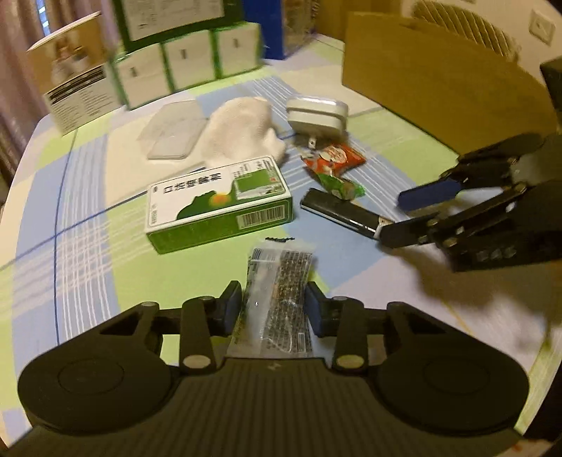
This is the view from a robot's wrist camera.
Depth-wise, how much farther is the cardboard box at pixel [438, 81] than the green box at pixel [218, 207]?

Approx. 1.8 inches.

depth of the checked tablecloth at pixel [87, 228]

Approx. 8.6 inches.

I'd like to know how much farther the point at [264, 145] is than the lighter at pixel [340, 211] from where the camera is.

Approx. 1.5 inches.

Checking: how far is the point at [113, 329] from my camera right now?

Approx. 2.9 inches.

